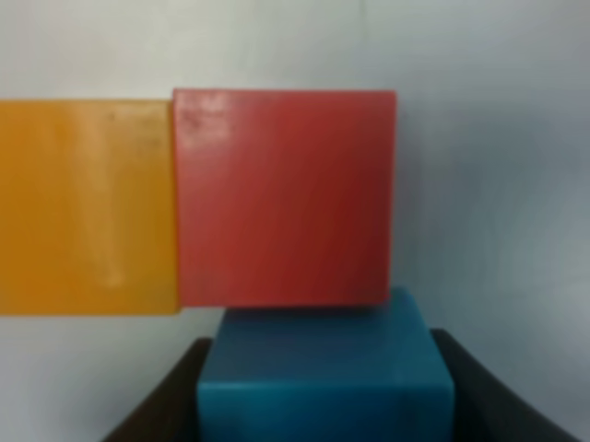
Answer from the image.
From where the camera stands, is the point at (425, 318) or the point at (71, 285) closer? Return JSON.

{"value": "point at (71, 285)"}

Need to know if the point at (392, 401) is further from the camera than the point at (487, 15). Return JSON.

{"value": false}

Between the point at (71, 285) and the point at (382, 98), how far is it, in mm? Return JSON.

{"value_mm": 67}

